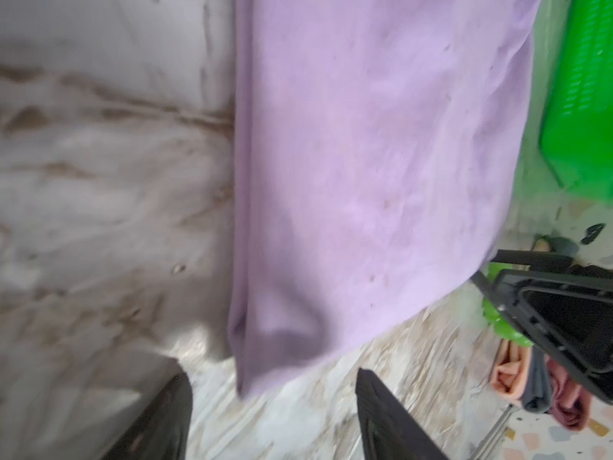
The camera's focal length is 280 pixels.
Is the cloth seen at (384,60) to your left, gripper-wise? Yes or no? no
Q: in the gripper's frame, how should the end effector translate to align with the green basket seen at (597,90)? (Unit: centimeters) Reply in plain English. Needs 33.4 centimeters right and 7.9 centimeters up to point at the green basket seen at (597,90).
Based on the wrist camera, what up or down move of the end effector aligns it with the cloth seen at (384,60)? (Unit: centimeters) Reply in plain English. I'd say 9.3 centimeters up.
